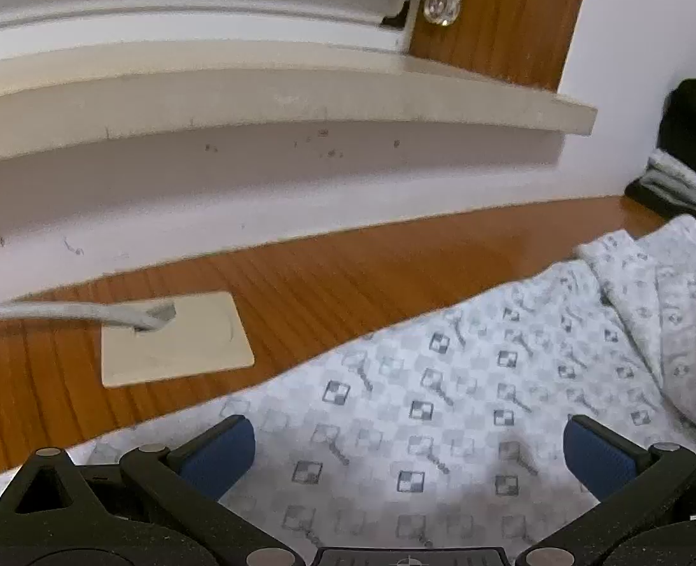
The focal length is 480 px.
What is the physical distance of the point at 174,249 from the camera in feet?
0.824

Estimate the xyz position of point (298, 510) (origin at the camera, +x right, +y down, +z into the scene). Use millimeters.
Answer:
(-17, 69, 136)

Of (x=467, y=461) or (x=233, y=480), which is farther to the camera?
(x=467, y=461)

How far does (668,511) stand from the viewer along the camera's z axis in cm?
6.7

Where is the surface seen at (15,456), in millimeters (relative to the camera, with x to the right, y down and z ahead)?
(-124, 60, 135)

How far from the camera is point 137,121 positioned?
0.167 metres

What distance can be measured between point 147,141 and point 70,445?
14.3 centimetres

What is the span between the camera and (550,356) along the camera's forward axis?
216mm

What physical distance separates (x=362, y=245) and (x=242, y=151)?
99mm

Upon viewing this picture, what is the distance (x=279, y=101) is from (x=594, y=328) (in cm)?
20.3

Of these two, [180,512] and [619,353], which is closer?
[180,512]

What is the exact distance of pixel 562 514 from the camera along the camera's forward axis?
14.2cm

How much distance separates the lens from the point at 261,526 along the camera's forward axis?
0.424ft

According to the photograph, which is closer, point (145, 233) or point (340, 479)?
point (340, 479)

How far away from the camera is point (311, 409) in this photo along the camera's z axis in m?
0.170

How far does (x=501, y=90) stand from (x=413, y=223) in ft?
0.376

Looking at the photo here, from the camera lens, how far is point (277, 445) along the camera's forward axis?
0.155 metres
